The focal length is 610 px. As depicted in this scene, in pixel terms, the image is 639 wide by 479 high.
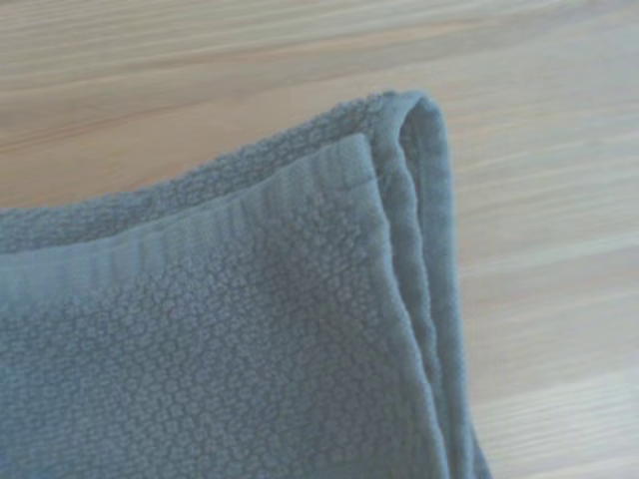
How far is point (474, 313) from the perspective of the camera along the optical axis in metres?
0.244

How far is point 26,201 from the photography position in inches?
9.44
